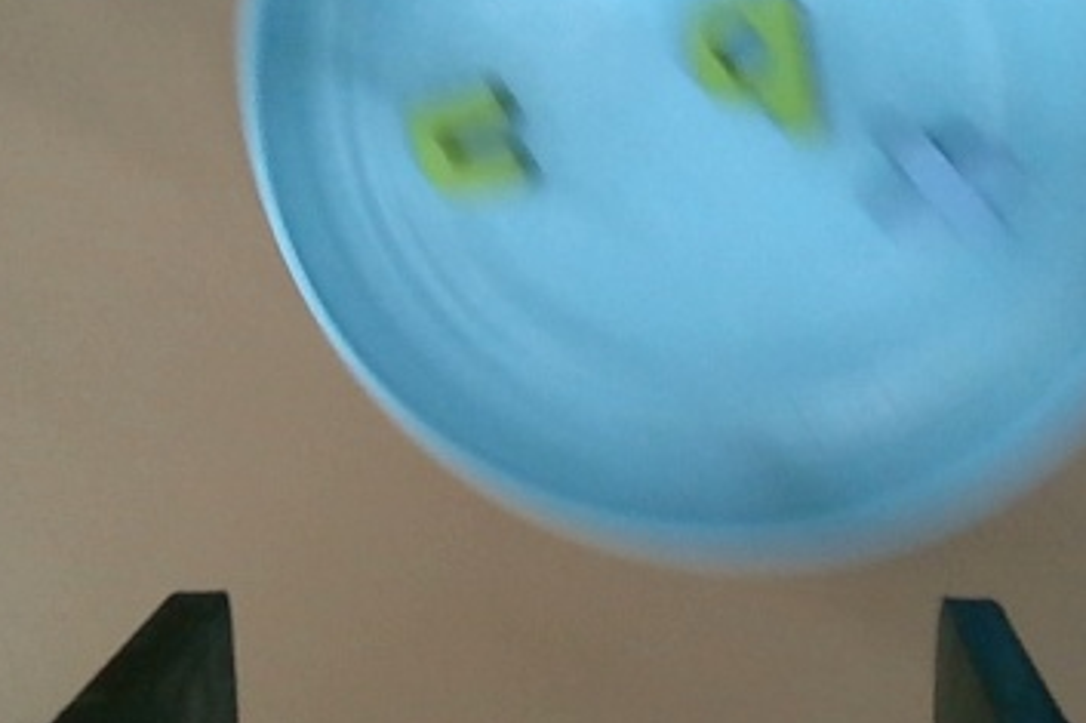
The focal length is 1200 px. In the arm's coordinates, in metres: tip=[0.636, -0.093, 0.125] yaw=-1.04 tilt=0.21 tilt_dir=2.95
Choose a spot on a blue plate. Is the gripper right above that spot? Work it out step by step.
Blue plate: pixel (1069, 386)
Spot straight below the gripper: (684, 361)
Gap right in the picture ≈ 0.084 m
Gap up in the picture ≈ 0.002 m
Picture right, in the arm's axes = (cos(yaw), sin(yaw)) = (cos(-1.04), sin(-1.04)) = (0.506, -0.862)
Picture up, in the arm's axes = (-sin(yaw), cos(yaw)) = (0.862, 0.506)
Move = gap right * picture right + gap up * picture up = 0.084 * (0.506, -0.862) + 0.002 * (0.862, 0.506) = (0.044, -0.071) m
Goal = tip + move = (0.636, -0.093) + (0.044, -0.071) = (0.680, -0.164) m
Length of the move = sqrt(0.044^2 + (-0.071)^2) = 0.084 m
Lined up (within 0.02 m)? 0.084 >= 0.02, so no
